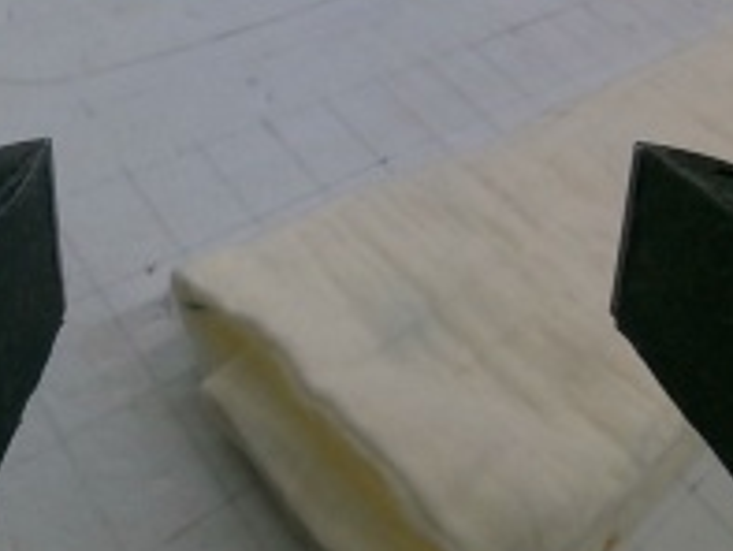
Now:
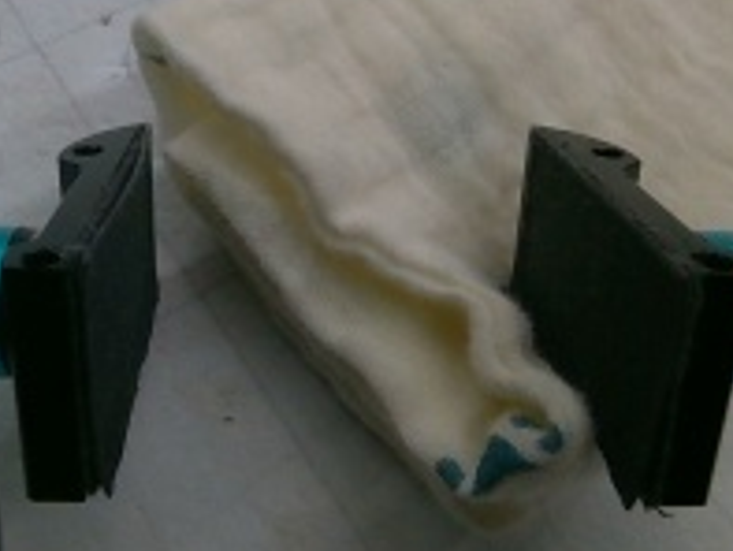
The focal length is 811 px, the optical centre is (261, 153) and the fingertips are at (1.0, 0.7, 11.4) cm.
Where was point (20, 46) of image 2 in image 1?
[84, 289]
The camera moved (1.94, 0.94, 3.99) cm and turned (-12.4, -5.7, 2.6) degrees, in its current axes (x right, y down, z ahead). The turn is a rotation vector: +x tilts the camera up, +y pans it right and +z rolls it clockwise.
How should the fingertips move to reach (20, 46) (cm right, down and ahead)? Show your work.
Same point in image 1: (84, 289)
Lens distortion: small
Corrected for the turn = (84, 289) rotated by (12.4, 5.7, -2.6) degrees = (171, 117)
Parallax in x = 171 - 20 = 151 px
Pixels from centre = 171 - 261 = -90 px
Depth = (focal length * move right - pixels from centre * move ahead) / parallax = (811 * 1.94 - (-90) * 3.99) / 151 = (1573.34 - (-359.1)) / 151 = 1932.44 / 151 = 12.8 cm
Right of the camera = (x - centre x) * depth / focal length = (20 - 261) * 12.8 / 811 = -3.8 cm
Down from the camera = (y - centre y) * depth / focal length = (46 - 153) * 12.8 / 811 = -1.7 cm
Offset = (right, down, depth) - fingertips = (-3.8, -1.7, 12.8) - (1.0, 0.7, 11.4) = (-4.8, -2.4, 1.4) cm
Is that point where the fingertips would close? no
